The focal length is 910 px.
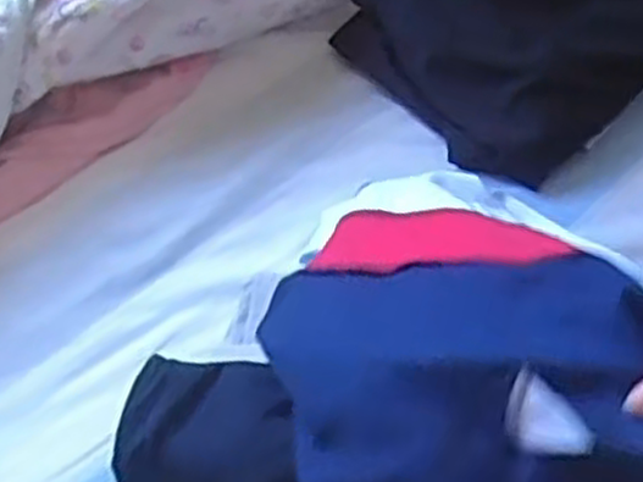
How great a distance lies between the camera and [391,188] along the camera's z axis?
67.7 cm

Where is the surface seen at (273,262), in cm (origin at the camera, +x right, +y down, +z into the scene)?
(-3.5, 1.6, 73.6)

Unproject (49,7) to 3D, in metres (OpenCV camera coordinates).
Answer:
(-0.216, -0.190, 0.766)

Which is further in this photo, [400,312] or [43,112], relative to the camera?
[43,112]

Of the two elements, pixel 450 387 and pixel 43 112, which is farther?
pixel 43 112

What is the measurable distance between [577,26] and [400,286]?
0.353 metres

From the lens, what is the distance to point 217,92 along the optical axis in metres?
0.833

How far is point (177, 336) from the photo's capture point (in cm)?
70.5

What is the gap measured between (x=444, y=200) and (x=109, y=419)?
0.273 meters

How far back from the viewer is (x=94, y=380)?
0.692 metres

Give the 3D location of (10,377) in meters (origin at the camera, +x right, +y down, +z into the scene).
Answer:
(-0.214, 0.093, 0.703)

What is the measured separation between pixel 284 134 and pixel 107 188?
151 mm

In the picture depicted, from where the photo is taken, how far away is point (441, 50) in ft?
2.473

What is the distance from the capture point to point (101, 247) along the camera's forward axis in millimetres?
757

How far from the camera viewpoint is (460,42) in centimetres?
75.3

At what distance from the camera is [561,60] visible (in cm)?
72.5

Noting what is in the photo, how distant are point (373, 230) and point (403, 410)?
0.140m

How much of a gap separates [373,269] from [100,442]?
23.2 centimetres

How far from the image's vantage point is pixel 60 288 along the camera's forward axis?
2.426 feet

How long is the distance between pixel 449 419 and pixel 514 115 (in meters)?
0.328
